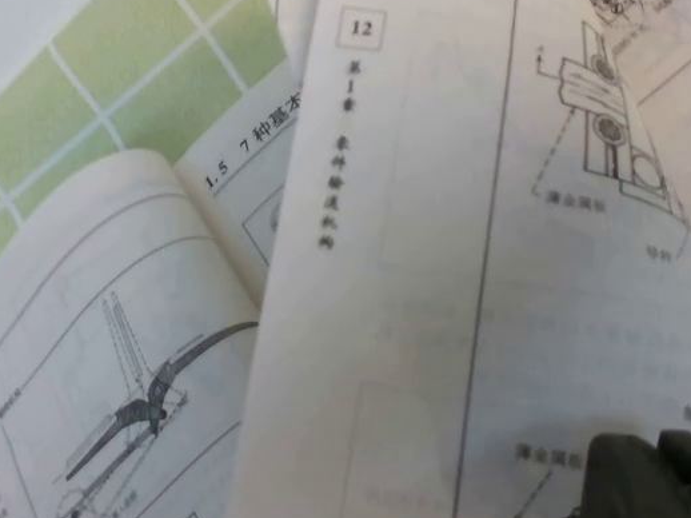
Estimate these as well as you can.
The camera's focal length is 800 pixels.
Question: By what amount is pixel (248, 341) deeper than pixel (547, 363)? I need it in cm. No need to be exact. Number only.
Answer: 5

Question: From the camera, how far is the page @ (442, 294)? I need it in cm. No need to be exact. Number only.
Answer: 16

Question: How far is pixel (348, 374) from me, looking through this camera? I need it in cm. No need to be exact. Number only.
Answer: 16

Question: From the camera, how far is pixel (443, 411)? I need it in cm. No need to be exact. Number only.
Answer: 15

